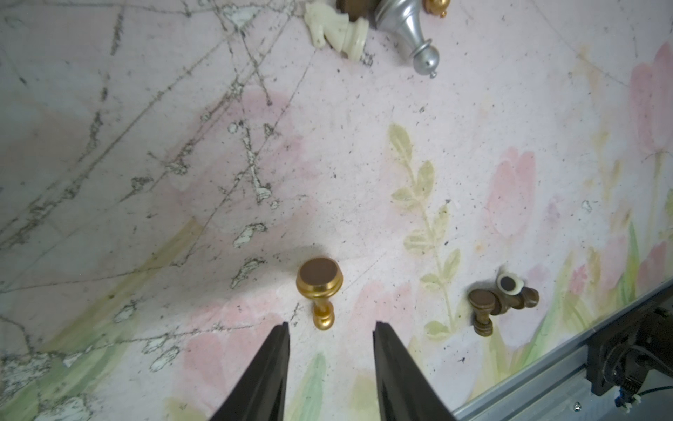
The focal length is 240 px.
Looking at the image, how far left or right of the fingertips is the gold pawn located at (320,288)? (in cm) Left by 0.6 centimeters
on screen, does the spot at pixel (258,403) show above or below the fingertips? Below
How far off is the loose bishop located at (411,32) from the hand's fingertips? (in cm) 13.9 centimeters
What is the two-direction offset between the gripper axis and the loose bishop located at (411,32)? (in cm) Right by 4.0 centimeters, up by 10.7 centimeters
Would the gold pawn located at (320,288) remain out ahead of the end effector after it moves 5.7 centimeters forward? No
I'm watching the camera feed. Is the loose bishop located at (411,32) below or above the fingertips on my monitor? Above
